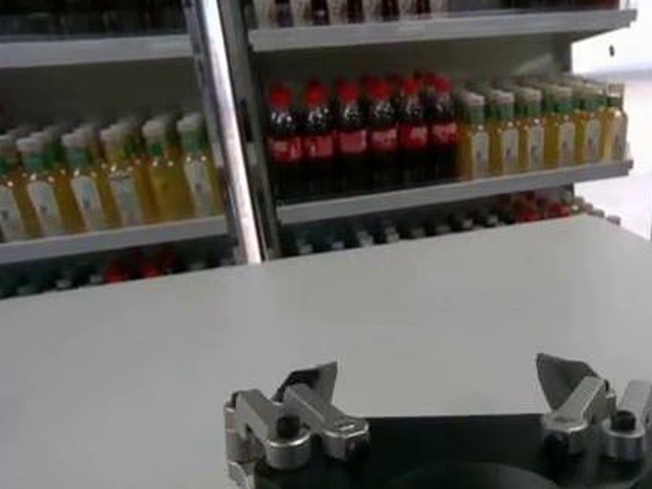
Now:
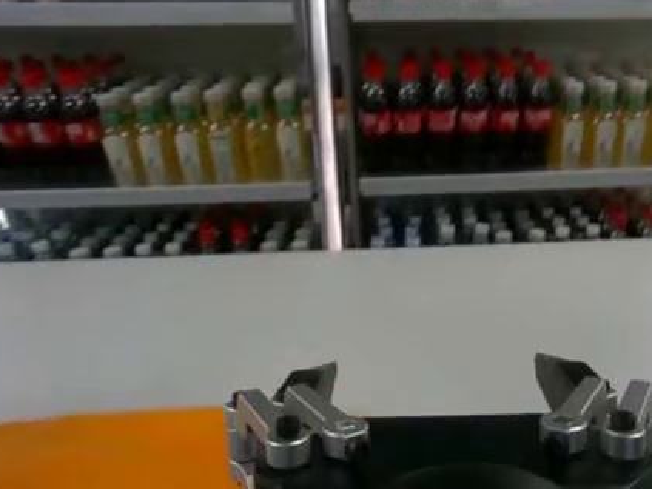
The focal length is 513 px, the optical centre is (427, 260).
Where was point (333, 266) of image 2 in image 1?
[259, 280]
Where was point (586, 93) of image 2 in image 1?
[487, 105]
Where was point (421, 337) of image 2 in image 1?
[358, 330]
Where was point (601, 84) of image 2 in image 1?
[500, 96]
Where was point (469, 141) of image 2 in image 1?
[382, 160]
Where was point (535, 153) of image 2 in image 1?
[446, 166]
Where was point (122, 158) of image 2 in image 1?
[9, 209]
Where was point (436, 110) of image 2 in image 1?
[347, 132]
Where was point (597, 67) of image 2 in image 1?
[494, 83]
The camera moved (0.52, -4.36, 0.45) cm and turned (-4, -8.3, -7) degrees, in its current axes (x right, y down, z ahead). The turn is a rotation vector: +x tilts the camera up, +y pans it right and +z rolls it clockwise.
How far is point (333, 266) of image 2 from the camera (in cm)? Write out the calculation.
Same point in image 1: (259, 280)
Lens distortion: small
Without the rotation = (259, 280) rotated by (4, 8.3, 7) degrees = (339, 229)
Parallax in y = 229 - 266 = -37 px
Pixels from centre = 229 - 260 = -31 px
Depth = (focal length * move down - pixels from centre * move ahead) / parallax = (513 * (-4.36) - (-31) * 0.45) / (-37) = (-2236.68 - (-13.95)) / (-37) = -2222.73 / (-37) = 60.1 cm
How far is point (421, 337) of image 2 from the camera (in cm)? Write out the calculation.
Same point in image 1: (358, 330)
Lens distortion: small
Without the rotation = (358, 330) rotated by (4, 8.3, 7) degrees = (427, 289)
Parallax in y = 289 - 337 = -48 px
Pixels from centre = 289 - 260 = 29 px
Depth = (focal length * move down - pixels from centre * move ahead) / parallax = (513 * (-4.36) - 29 * 0.45) / (-48) = (-2236.68 - 13.05) / (-48) = -2249.73 / (-48) = 46.9 cm
